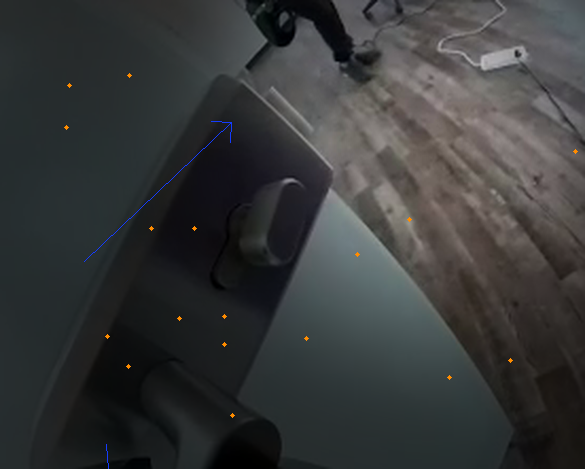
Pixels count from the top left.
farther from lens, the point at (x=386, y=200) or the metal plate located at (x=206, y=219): the point at (x=386, y=200)
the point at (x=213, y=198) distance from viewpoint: 0.11 m
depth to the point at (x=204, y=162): 0.11 m
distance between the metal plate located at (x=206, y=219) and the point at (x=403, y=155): 1.66 m
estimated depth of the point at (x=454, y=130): 1.50 m
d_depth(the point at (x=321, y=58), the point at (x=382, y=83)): 0.91 m
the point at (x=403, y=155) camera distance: 1.63 m
